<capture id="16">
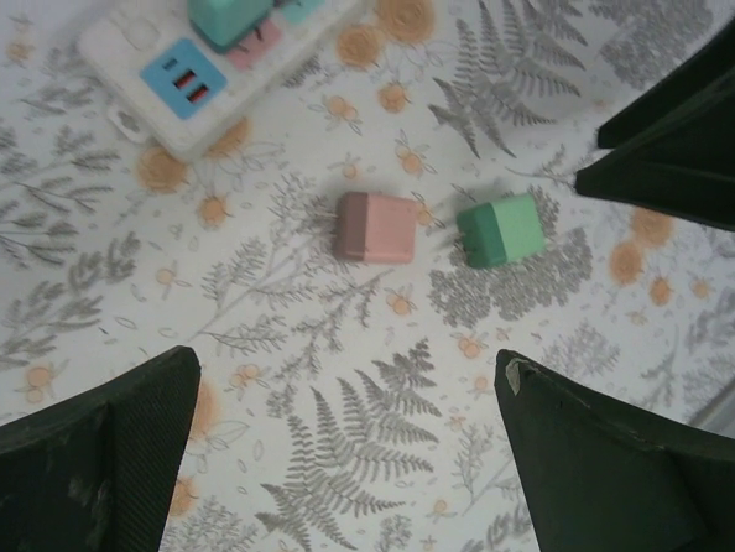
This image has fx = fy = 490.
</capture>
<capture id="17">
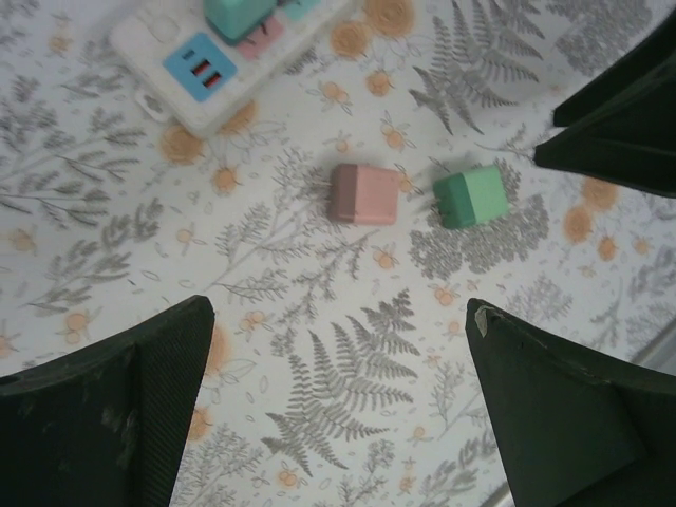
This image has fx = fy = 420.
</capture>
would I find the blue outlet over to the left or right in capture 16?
left
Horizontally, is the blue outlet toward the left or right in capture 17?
left
